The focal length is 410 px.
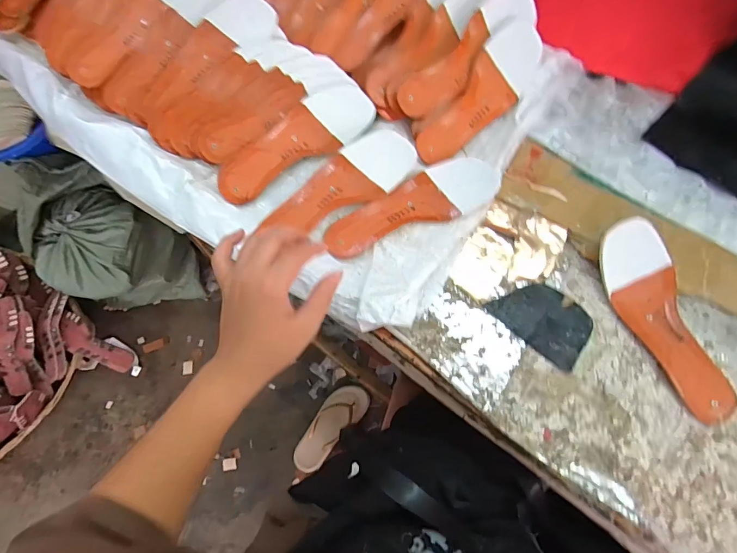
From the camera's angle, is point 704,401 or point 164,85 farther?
point 164,85

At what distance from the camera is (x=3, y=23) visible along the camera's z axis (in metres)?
0.595

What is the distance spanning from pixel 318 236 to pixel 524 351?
0.280 metres

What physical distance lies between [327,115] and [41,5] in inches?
17.81

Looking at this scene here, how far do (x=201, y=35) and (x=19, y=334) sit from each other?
2.855 feet

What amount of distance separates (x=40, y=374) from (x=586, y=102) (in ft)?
4.252

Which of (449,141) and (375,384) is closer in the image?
(449,141)

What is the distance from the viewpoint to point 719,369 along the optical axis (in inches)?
17.35

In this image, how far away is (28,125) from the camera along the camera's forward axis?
0.779 meters

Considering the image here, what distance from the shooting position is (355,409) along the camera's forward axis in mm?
1082

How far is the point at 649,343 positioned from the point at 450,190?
29.0 cm

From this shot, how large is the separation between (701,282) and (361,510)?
47.6 cm

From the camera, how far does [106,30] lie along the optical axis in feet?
1.886

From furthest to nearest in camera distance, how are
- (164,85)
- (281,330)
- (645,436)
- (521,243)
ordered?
(164,85) → (521,243) → (645,436) → (281,330)

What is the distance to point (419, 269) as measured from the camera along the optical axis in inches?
18.99

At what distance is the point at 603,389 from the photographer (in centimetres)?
44.5

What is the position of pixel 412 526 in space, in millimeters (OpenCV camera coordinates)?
(44, 252, 410)

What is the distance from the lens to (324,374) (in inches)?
45.66

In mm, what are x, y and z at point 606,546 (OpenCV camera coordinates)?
(266, 302, 453)

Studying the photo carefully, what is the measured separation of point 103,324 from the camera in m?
1.199

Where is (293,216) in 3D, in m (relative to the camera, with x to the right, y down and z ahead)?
(-0.093, -0.074, 0.499)

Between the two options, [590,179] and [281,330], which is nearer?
[281,330]

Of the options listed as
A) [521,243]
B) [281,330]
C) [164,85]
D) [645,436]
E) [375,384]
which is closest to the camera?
[281,330]
